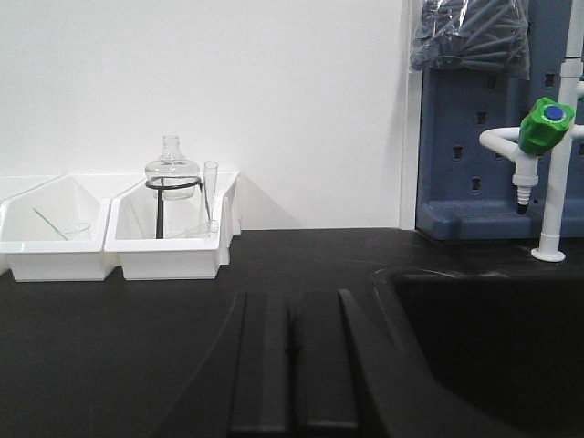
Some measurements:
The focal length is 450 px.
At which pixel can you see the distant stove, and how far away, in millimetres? not visible
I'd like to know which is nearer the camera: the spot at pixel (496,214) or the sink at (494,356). the sink at (494,356)
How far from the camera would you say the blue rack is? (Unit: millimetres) 770 mm
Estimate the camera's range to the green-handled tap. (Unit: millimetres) 461 mm
